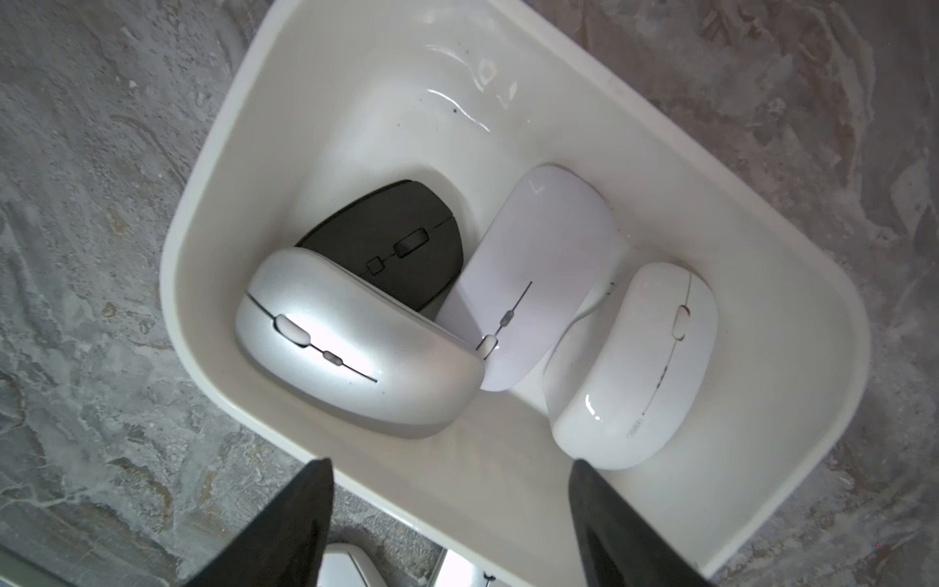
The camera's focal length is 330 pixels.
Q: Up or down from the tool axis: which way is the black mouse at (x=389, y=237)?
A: up
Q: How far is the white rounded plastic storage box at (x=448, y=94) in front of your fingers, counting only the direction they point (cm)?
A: 12.1
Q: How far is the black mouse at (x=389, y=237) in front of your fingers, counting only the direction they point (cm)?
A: 8.2
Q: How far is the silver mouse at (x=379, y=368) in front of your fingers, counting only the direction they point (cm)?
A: 4.2
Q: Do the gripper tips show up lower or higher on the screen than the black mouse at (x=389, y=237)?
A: lower
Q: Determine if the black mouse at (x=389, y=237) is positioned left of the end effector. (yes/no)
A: yes
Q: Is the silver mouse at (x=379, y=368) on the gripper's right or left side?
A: left
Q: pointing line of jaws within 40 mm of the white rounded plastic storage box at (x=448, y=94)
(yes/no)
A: no
